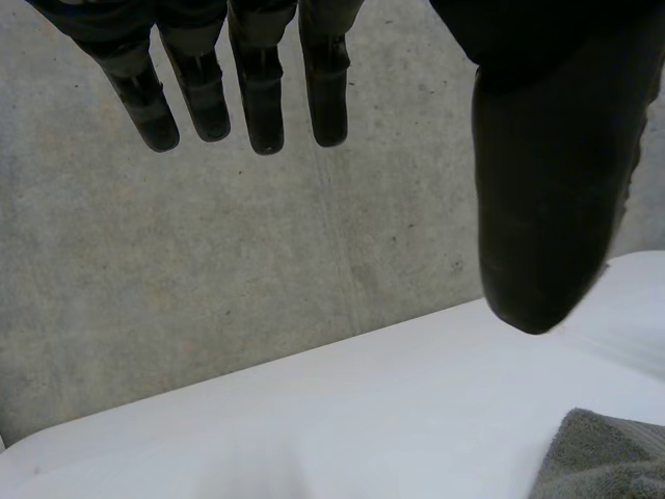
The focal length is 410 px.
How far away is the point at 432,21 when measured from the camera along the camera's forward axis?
0.702m

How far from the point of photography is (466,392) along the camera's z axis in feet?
1.606

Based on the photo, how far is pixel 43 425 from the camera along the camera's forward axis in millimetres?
617

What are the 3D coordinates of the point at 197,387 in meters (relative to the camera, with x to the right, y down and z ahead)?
(-0.217, 0.215, 0.649)

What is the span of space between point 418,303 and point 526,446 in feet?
1.234

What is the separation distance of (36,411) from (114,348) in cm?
14.4

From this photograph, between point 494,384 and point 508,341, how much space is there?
12.8 cm

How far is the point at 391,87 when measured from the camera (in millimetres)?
696

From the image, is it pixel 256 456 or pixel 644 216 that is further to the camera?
pixel 644 216

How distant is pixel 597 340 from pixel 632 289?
0.209 metres

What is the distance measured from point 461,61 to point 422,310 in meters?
0.454

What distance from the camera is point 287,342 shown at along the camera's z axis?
2.288ft

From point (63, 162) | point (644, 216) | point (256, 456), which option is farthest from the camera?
point (644, 216)

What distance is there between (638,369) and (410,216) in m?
0.392

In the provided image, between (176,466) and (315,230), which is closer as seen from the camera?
(176,466)

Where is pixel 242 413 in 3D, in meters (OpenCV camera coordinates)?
(-0.121, 0.214, 0.542)

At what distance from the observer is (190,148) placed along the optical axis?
2.063 feet

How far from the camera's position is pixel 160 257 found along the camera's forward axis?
25.00 inches

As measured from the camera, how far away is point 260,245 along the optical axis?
0.671m

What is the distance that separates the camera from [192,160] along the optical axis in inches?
24.86

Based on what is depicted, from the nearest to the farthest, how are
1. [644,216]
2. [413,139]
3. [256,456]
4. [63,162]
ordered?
[256,456]
[63,162]
[413,139]
[644,216]

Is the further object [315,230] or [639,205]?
[639,205]

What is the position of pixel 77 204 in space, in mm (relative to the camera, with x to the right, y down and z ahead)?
(-379, -72, 599)
